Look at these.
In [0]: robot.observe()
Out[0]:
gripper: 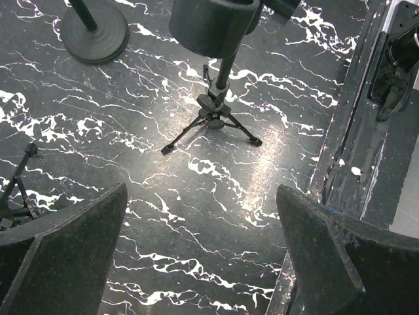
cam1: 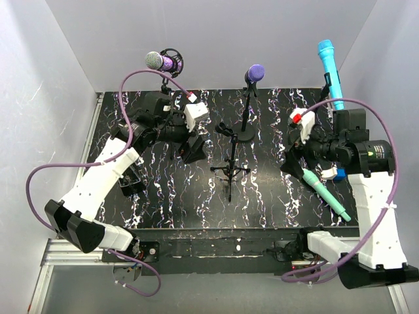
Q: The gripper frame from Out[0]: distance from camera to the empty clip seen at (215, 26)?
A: 8.5 centimeters
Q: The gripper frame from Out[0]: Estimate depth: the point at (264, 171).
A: 42.6 centimeters
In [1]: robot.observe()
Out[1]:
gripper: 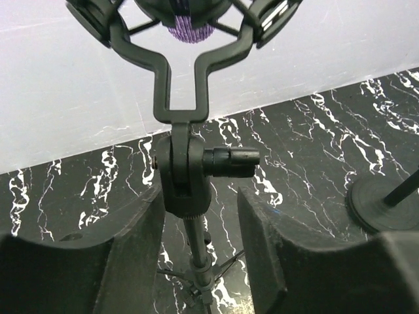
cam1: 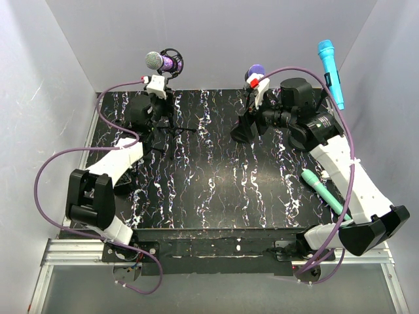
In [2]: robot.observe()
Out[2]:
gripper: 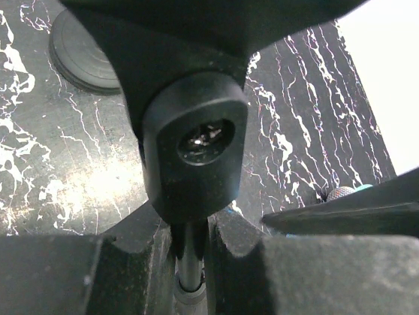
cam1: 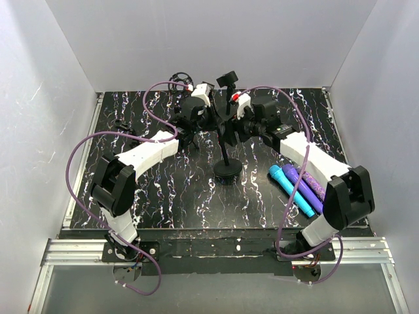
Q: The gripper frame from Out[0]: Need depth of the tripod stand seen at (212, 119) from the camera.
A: 35.7 centimeters
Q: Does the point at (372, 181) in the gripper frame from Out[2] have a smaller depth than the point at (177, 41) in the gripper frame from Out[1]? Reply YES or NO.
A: NO
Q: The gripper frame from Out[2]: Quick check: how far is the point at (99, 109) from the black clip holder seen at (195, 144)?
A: 28.5 centimeters
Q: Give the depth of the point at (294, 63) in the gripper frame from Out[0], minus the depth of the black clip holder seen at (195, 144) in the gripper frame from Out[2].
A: 38.4 centimeters
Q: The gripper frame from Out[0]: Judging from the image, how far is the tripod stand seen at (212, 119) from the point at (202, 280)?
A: 25.1 centimeters
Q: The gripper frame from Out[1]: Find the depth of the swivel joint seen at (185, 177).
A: 11.8 centimeters
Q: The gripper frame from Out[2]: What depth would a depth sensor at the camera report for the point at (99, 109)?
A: 31.7 centimeters
